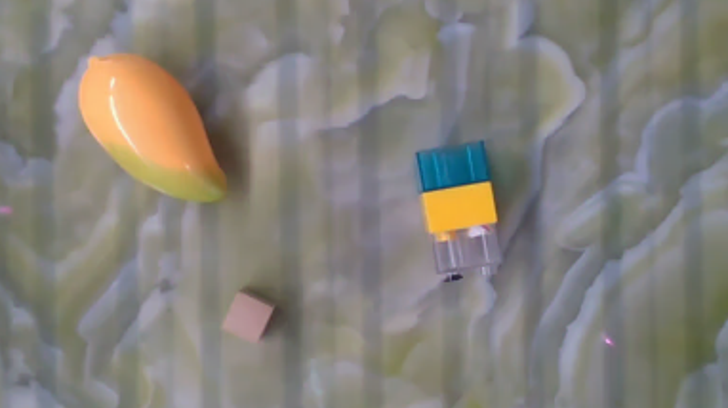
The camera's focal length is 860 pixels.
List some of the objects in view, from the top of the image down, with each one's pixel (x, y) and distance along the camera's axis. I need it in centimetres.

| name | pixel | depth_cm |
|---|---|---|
| orange mango | [145, 121] | 38.8 |
| small wooden cube | [248, 317] | 40.5 |

